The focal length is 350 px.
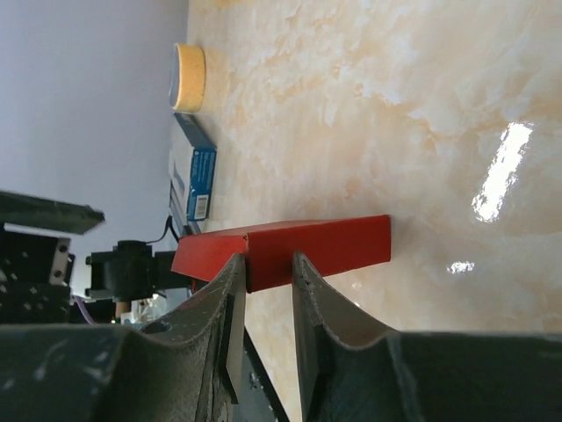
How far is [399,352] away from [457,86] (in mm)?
141

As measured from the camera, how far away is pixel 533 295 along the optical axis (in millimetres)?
119

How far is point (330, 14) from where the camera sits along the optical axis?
22.6cm

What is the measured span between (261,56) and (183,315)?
0.304 meters

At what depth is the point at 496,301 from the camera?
13.0 cm

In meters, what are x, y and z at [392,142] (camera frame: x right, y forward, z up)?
(0.058, 0.178, 0.037)

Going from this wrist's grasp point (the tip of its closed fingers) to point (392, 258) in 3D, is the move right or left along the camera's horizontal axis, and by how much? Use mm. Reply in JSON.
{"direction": "right", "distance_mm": 62}

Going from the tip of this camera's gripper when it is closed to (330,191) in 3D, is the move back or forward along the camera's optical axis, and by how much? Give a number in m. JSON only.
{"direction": "forward", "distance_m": 0.081}

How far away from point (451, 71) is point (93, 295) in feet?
1.680

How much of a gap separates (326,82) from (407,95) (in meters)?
0.077

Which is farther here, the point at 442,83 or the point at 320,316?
the point at 442,83

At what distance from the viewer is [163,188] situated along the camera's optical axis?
0.812 m

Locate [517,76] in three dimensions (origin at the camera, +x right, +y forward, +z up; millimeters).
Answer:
(85, 122, 49)

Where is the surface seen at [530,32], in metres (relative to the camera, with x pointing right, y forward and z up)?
(0.087, 0.118, 0.063)

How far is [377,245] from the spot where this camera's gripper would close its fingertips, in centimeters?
5.9

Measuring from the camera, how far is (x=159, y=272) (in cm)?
53.1

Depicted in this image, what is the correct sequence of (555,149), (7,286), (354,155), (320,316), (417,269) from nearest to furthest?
(320,316), (555,149), (417,269), (354,155), (7,286)

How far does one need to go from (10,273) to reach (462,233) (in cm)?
29.9

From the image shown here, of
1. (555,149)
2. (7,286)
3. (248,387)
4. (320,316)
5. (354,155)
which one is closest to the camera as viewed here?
(320,316)

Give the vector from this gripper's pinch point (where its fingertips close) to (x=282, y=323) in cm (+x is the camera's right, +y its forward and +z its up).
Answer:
(0.5, 14.9, -7.5)

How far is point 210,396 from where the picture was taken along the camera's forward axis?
0.063m

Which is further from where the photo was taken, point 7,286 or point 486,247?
point 7,286

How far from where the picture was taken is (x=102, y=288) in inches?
19.17

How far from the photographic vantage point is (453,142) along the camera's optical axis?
5.74 inches

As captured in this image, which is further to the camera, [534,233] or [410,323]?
[410,323]

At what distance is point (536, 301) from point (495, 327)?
1.9 cm

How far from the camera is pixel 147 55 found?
2.216 feet
